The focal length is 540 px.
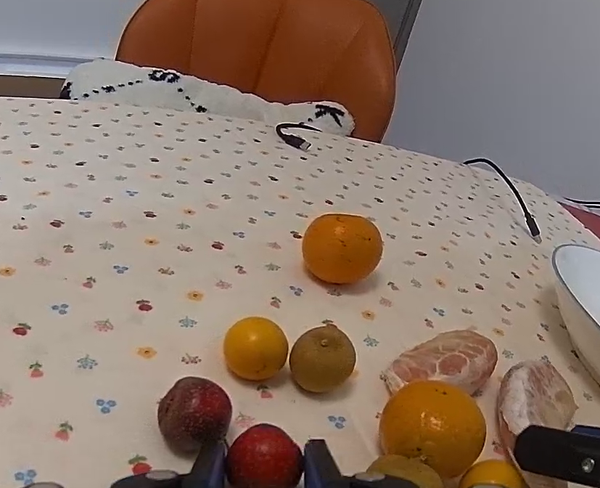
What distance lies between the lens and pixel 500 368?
27.2cm

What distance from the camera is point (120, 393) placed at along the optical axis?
0.601 ft

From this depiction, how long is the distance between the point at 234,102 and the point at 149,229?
1.996 ft

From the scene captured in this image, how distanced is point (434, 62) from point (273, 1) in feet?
2.99

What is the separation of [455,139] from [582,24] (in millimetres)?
549

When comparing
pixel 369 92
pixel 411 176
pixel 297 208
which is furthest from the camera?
pixel 369 92

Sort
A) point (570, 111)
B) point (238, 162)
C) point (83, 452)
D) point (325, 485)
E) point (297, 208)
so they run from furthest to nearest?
point (570, 111) > point (238, 162) > point (297, 208) > point (83, 452) > point (325, 485)

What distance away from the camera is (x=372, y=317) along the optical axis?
277 millimetres

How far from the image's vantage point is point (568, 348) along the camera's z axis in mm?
317

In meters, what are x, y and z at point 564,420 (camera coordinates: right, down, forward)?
(0.130, 0.081, 0.230)

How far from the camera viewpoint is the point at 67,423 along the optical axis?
0.16 meters

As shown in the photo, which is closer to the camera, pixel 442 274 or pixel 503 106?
pixel 442 274

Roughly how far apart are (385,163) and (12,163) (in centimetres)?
34.9

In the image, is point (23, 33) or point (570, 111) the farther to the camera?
point (23, 33)

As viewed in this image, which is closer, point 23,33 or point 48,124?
point 48,124

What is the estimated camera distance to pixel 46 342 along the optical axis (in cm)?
19.3

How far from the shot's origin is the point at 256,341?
0.20 m

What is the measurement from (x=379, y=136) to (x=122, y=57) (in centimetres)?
45.2

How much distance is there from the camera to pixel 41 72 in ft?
4.69

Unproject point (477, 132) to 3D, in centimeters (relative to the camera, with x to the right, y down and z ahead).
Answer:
(50.9, -33.0, 147.6)

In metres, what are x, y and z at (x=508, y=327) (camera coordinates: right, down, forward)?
(0.130, 0.048, 0.314)

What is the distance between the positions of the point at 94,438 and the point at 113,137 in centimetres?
29.0

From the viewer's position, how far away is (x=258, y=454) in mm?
142
